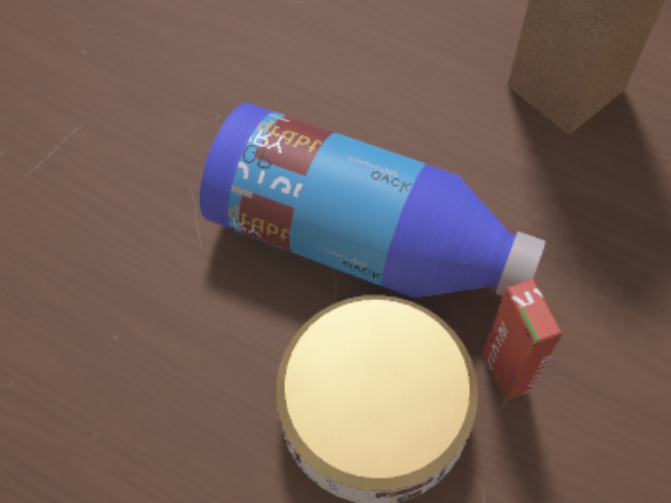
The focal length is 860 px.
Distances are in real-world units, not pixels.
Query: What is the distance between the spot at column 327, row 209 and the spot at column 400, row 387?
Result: 8.3cm
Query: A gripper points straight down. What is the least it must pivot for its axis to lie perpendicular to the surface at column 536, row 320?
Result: 1 degree
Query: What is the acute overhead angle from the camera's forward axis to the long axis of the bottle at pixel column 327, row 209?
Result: 65 degrees
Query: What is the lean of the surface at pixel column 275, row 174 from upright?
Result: 65 degrees
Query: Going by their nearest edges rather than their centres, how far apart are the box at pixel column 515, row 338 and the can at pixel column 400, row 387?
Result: 1.4cm
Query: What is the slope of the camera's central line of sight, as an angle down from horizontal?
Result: 63 degrees
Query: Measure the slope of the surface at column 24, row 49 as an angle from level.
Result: 0 degrees
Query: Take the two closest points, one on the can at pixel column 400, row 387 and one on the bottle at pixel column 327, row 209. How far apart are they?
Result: 0.5cm
